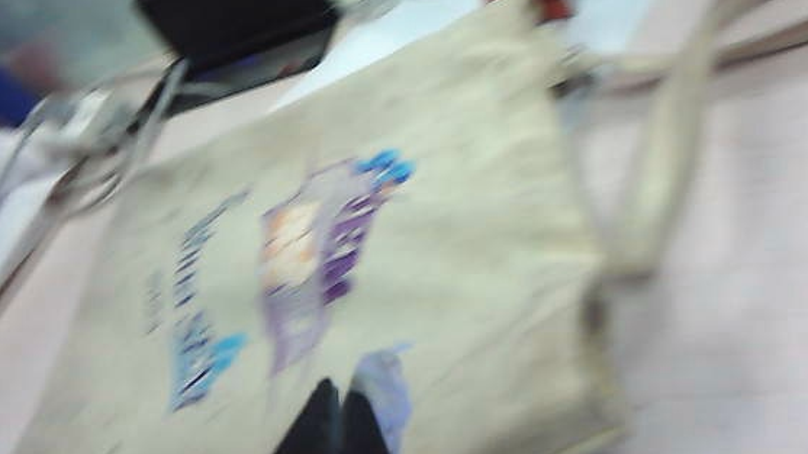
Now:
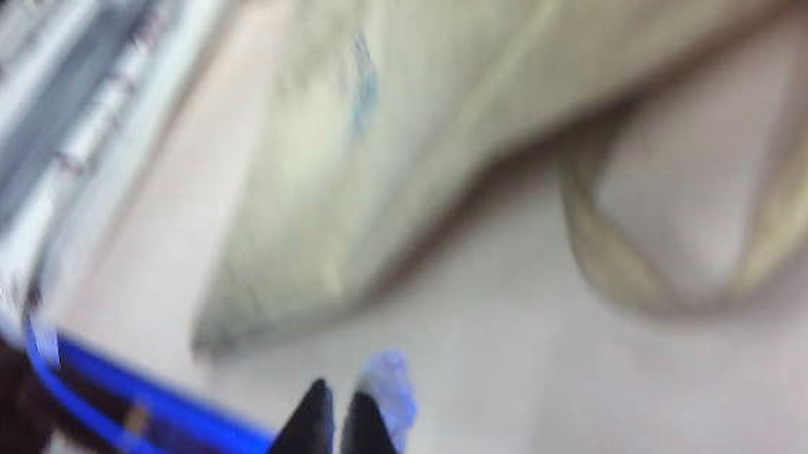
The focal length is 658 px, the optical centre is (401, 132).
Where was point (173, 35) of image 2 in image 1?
out of view
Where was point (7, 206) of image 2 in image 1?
out of view
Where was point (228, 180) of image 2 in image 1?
[23, 429]
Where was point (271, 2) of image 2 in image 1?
[89, 226]
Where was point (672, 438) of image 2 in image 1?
out of view
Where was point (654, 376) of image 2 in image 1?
out of view
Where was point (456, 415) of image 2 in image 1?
out of view
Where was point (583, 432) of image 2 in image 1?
out of view
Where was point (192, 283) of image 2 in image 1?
out of view
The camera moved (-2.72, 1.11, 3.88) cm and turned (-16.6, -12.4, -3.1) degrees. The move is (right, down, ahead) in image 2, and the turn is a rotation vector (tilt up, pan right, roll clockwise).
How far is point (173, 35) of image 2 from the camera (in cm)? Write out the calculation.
Same point in image 1: out of view, so can't triangulate
Estimated depth ~ 64.6 cm
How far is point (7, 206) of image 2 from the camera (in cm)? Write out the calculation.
Same point in image 1: out of view, so can't triangulate
Estimated depth ~ 65.0 cm
